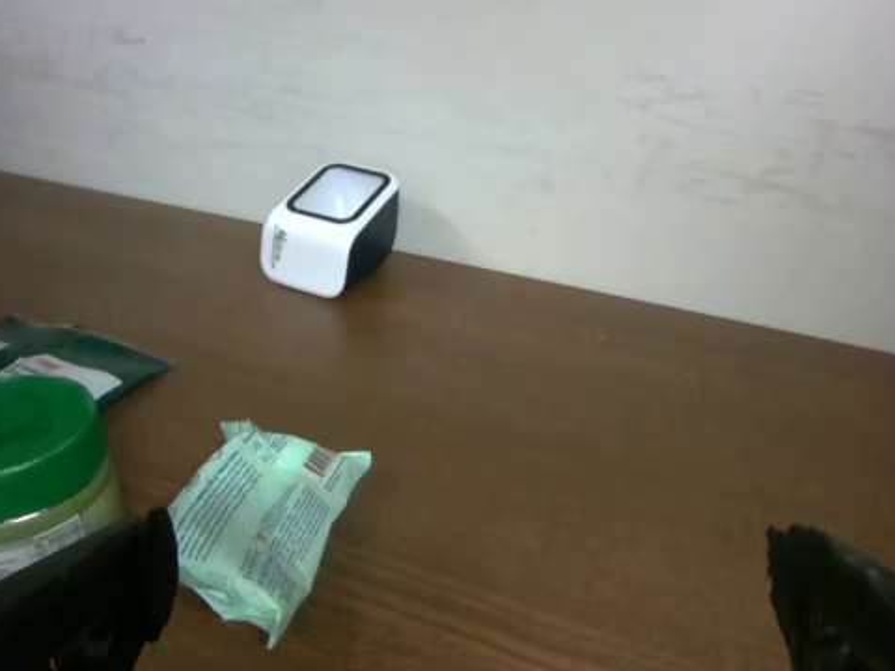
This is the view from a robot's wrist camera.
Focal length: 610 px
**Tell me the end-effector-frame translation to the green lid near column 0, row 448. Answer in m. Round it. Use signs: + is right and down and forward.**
-0.16, 0.05, 0.10

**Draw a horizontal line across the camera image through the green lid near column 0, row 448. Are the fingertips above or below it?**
below

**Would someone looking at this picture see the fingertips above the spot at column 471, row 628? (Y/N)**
Y

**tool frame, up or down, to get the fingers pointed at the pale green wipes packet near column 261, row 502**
down

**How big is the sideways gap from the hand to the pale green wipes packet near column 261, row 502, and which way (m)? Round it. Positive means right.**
-0.09

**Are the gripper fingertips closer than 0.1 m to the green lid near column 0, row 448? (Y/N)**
N

